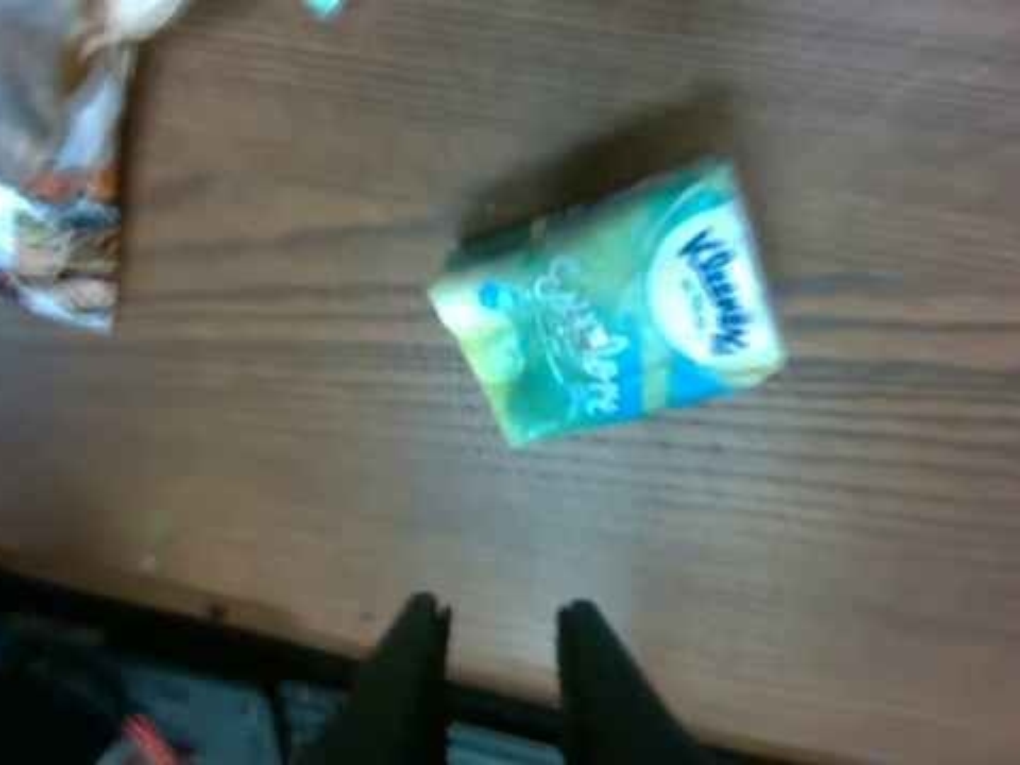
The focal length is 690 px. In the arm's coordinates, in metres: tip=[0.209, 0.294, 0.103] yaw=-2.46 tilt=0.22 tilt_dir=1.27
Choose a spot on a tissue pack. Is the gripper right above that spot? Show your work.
Tissue pack: at (608, 330)
Spot straight below the gripper: (586, 352)
Gap right in the image: about 0.005 m
Gap up in the image: about 0.006 m
Image right, in the arm's axes = (cos(yaw), sin(yaw)) = (cos(-2.46), sin(-2.46)) = (-0.777, -0.630)
Image up, in the arm's axes = (-sin(yaw), cos(yaw)) = (0.630, -0.777)
Move = gap right * image right + gap up * image up = 0.005 * (-0.777, -0.630) + 0.006 * (0.630, -0.777) = (0.000, -0.008) m
New position = tip + move = (0.209, 0.294) + (0.000, -0.008) = (0.209, 0.286) m
Distance to move = sqrt(0.000^2 + (-0.008)^2) = 0.008 m
Lined up (within 0.02 m)? 0.008 < 0.02, so yes
